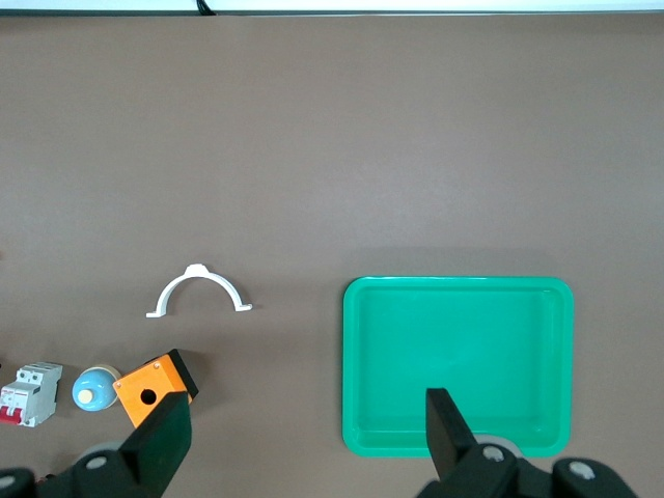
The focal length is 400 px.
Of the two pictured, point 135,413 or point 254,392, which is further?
point 254,392

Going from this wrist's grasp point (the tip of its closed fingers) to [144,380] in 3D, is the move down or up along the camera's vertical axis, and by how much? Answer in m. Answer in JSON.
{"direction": "down", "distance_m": 0.115}

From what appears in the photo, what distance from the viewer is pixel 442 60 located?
59.2 cm

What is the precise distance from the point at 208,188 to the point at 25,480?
531mm

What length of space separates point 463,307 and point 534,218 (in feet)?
0.565

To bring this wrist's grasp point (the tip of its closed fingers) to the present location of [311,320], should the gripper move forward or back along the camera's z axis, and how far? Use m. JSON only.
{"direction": "forward", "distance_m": 0.438}

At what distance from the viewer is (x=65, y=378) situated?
599 millimetres

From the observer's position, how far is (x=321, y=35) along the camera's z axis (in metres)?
0.590

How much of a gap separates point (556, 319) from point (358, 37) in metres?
0.510

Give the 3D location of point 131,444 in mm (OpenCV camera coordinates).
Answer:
(-59, 56, 115)

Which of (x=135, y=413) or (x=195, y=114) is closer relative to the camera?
(x=135, y=413)

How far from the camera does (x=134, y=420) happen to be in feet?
1.767

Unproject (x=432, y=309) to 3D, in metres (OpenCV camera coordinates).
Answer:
(0.146, 0.089, 0.602)

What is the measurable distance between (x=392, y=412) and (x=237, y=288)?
30.0 centimetres

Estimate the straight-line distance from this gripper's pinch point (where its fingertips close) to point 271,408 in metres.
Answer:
0.483

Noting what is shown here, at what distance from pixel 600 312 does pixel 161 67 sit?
0.754 m

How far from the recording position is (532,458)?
608 mm

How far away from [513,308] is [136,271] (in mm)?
568

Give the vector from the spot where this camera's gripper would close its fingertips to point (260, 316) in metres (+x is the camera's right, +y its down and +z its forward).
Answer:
(-0.099, 0.039, 0.437)

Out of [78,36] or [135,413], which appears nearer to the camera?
[135,413]

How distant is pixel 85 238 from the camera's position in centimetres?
59.4

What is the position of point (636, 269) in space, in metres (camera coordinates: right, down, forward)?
(0.459, 0.028, 0.604)

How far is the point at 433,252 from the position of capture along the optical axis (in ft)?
1.971

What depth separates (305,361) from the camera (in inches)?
23.75

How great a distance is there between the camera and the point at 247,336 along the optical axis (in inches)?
23.66
